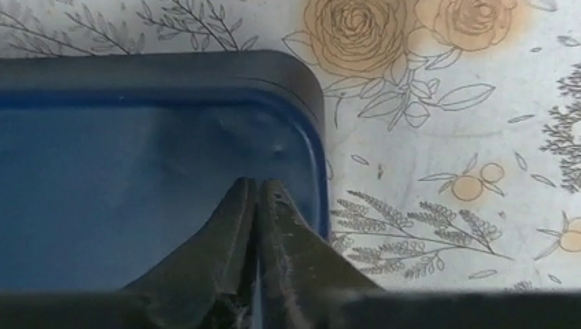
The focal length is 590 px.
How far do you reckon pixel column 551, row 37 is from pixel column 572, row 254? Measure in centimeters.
approx. 8.8 cm
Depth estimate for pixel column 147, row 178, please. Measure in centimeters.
approx. 17.1 cm
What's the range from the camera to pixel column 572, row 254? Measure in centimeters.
approx. 24.2 cm
